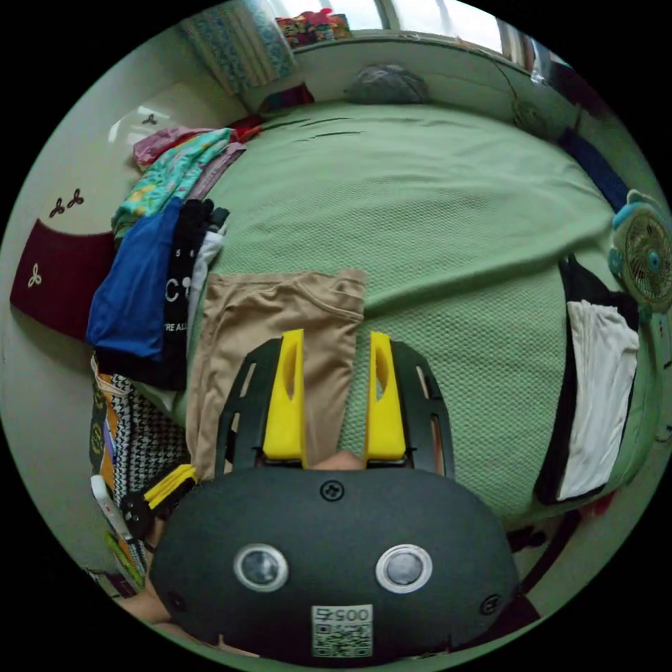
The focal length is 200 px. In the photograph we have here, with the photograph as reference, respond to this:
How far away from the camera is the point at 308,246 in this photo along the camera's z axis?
32.9 cm

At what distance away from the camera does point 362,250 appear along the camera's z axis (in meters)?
0.306

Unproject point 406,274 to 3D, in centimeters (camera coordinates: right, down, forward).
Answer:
(10.4, -9.0, 27.8)

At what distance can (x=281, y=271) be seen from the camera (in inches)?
12.86

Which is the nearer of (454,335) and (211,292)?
(454,335)

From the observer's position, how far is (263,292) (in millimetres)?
303

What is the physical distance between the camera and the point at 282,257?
33.4 centimetres

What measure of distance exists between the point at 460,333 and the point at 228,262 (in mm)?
433

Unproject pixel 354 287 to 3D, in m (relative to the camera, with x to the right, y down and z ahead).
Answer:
(0.025, -0.066, 0.269)

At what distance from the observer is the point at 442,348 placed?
0.801 ft

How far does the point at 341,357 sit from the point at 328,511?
224 millimetres

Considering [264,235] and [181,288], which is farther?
[264,235]

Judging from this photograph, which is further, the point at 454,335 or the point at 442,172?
the point at 442,172

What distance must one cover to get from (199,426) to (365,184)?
58.8cm

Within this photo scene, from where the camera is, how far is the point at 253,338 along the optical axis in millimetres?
297

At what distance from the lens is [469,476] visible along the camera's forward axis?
18.7cm

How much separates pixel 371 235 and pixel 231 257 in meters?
0.279

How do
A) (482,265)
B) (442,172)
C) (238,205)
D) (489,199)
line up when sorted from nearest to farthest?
(482,265) → (489,199) → (442,172) → (238,205)

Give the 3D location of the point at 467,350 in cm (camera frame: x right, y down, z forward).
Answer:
(17.6, 1.8, 23.4)

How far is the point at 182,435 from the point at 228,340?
630mm

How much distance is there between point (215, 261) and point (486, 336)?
518 mm

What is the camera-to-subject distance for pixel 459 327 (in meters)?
0.243

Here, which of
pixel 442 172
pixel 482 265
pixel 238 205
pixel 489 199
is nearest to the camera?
pixel 482 265
